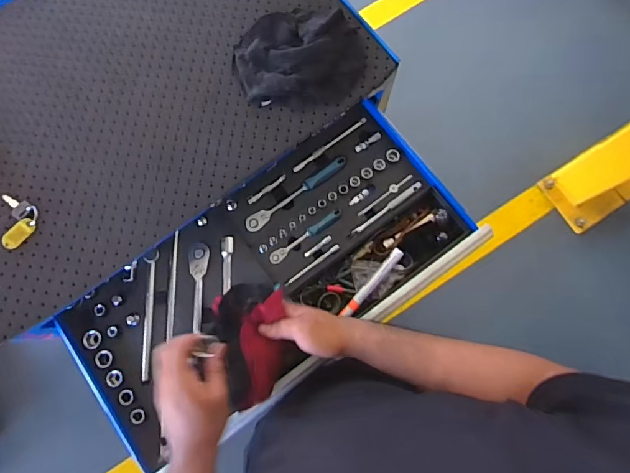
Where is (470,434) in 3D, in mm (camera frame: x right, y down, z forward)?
(105, 133, 301)

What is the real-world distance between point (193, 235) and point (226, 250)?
2.31 inches

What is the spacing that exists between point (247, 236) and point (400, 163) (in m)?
0.271

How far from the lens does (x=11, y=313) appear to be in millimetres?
575

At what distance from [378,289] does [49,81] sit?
0.588m

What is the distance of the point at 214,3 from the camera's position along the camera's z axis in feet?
2.251

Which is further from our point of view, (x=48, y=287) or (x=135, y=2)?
(x=135, y=2)

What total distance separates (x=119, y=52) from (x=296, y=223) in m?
0.375

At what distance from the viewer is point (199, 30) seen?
2.216 feet

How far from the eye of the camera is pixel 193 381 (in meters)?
0.524

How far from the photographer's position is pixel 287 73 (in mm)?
632

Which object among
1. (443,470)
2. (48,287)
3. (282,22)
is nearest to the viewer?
(443,470)

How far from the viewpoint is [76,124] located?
64.4 centimetres

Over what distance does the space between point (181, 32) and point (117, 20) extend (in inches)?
4.12

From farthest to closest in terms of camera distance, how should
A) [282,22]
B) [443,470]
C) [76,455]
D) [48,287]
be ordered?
[76,455], [282,22], [48,287], [443,470]

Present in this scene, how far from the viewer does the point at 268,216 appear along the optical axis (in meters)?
0.702

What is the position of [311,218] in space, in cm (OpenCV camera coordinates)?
(-0.5, -2.9, 69.6)

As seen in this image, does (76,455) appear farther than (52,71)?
Yes

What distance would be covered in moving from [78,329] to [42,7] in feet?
1.662

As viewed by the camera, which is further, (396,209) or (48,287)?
(396,209)

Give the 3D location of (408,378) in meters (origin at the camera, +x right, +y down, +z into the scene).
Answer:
(0.112, 0.168, 0.529)

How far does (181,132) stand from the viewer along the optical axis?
639mm

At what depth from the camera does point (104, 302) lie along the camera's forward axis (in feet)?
2.162
